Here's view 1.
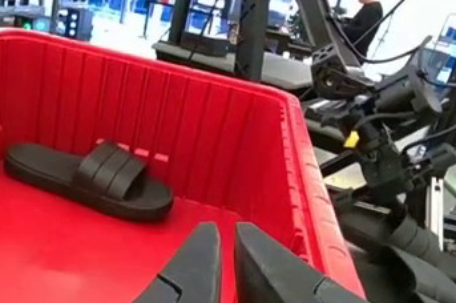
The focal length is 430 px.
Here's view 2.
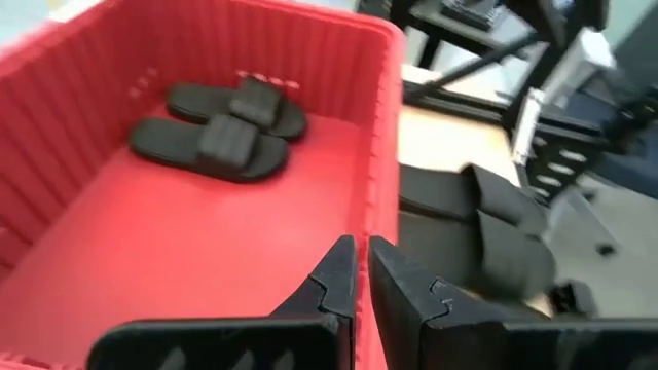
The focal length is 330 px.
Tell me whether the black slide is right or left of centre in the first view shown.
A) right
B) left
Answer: B
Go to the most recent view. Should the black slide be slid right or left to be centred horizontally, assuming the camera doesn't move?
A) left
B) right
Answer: B
